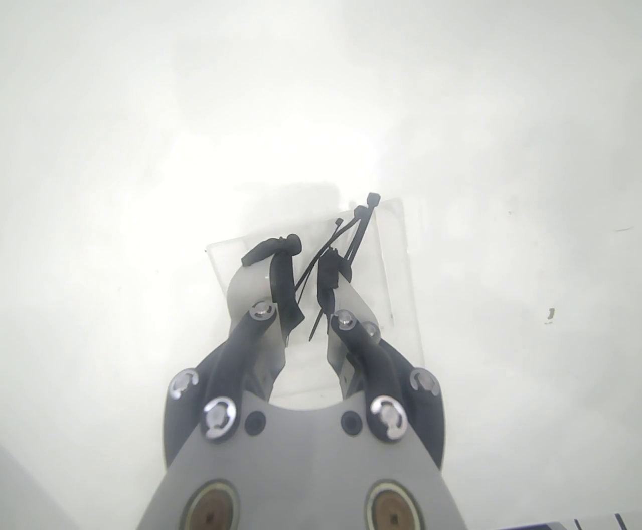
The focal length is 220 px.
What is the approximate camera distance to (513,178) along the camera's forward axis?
0.147 meters

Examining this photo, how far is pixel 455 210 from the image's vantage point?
0.503 feet

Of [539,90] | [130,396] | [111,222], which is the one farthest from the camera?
[130,396]

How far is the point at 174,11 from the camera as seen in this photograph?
0.140 m

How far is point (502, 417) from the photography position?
179 millimetres

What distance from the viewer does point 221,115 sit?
0.492ft

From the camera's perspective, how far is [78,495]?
0.732 feet

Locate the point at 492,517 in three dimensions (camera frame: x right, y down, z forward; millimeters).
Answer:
(166, 229, 201)

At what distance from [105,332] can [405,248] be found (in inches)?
9.80

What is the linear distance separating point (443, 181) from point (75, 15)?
26.2 centimetres

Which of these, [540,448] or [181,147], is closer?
[181,147]

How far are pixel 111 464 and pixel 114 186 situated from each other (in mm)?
255

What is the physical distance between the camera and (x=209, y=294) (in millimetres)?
175

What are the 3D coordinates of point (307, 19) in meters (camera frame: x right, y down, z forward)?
(-0.001, -0.149, 0.137)

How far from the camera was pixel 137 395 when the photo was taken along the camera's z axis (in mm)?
193

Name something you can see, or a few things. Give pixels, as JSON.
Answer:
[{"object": "zip ties", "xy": [362, 228]}, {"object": "clear plate", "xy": [396, 281]}]

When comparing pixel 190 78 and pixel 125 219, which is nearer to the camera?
pixel 190 78

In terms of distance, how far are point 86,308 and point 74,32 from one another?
0.192 metres
